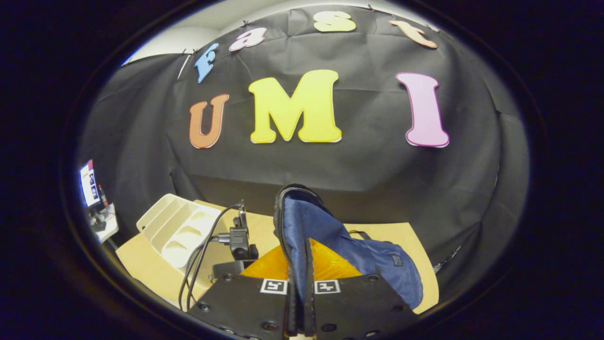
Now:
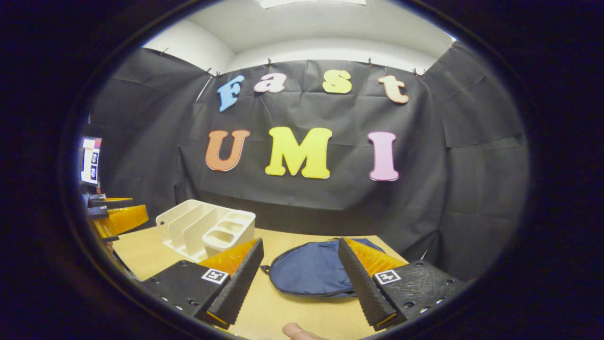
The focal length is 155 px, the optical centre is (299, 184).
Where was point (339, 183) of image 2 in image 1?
[357, 149]
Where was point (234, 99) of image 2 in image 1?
[210, 66]
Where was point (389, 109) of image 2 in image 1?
[416, 50]
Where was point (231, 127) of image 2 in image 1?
[210, 96]
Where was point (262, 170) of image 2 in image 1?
[247, 138]
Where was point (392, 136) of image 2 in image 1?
[433, 81]
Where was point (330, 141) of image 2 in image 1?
[337, 86]
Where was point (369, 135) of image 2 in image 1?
[398, 76]
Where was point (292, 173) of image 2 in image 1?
[286, 137]
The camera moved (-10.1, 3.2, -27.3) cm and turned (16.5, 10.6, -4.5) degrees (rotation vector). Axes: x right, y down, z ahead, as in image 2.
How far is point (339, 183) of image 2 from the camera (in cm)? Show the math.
Same point in image 1: (357, 149)
Lens distortion: too large to triangulate
Depth: about 77.6 cm
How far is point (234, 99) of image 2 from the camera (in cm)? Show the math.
Same point in image 1: (210, 66)
Lens distortion: too large to triangulate
Depth: about 91.4 cm
